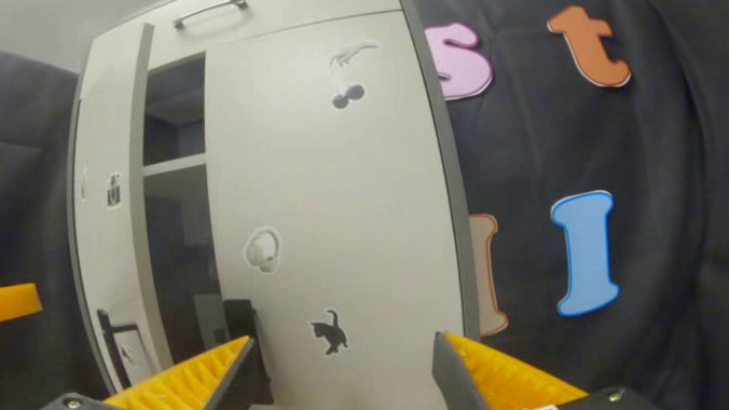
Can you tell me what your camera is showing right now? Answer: I see a pale cabinet with small stickers on it and a partly open door, next to dark cloth with large colourful letters, with my yellow-padded gripper fingers at the bottom.
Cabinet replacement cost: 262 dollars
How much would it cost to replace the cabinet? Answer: 262 dollars
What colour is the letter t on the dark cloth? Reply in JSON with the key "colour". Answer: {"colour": "orange"}
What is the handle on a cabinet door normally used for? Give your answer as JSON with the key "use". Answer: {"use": "pulling the door open or pushing it closed"}
Now find how far point (388, 399) is from the shelf at (175, 165). No need to be exact. Answer: about 17 in
